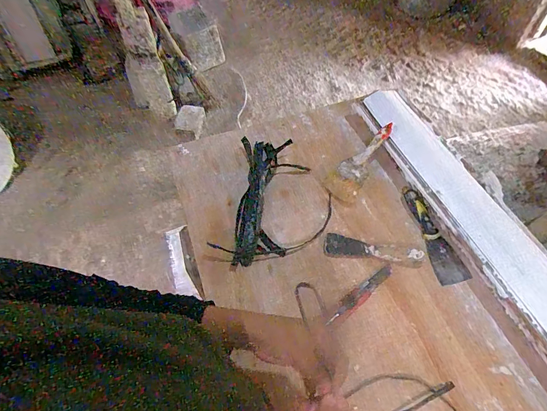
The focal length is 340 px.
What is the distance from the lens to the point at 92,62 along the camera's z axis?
1.84 metres

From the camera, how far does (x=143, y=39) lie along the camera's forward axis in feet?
5.01

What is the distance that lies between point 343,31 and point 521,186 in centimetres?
158.9

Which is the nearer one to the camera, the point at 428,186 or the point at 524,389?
the point at 524,389

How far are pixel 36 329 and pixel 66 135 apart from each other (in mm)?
1853

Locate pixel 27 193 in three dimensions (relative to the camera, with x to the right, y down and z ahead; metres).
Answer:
(-1.202, -0.060, 1.641)

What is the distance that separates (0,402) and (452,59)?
8.593 feet

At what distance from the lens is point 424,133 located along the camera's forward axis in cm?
70.6

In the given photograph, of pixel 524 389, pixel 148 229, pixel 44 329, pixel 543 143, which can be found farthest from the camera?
pixel 543 143

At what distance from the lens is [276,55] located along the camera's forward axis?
7.839 ft

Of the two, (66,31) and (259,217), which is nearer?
(259,217)

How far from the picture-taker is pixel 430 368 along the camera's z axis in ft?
1.67

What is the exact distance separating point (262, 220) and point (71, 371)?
14.69 inches

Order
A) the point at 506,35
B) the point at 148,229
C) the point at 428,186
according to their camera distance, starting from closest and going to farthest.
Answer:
the point at 428,186 → the point at 148,229 → the point at 506,35

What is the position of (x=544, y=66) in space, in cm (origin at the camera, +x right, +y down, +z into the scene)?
(169.8, -86.9, 210.3)

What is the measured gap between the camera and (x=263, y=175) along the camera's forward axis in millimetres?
692

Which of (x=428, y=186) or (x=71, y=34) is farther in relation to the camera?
(x=71, y=34)

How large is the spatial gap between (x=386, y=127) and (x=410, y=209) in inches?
6.91

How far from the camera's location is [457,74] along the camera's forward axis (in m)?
2.13

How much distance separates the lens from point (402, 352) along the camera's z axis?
1.715 ft

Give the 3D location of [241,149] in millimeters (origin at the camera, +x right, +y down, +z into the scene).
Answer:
(-72, -124, 747)

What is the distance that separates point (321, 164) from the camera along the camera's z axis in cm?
72.3

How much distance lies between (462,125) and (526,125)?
314 mm
